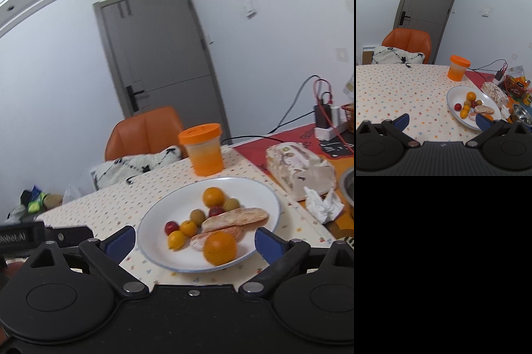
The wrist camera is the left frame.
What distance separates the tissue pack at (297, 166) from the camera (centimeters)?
28.0 cm.

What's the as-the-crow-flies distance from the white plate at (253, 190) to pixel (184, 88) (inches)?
62.9 in.

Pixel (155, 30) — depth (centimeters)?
145.1 cm.

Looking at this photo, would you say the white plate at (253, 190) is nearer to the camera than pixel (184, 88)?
Yep.

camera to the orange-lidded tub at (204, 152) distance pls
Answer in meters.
0.456 m.

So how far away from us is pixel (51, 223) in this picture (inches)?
20.1 in.

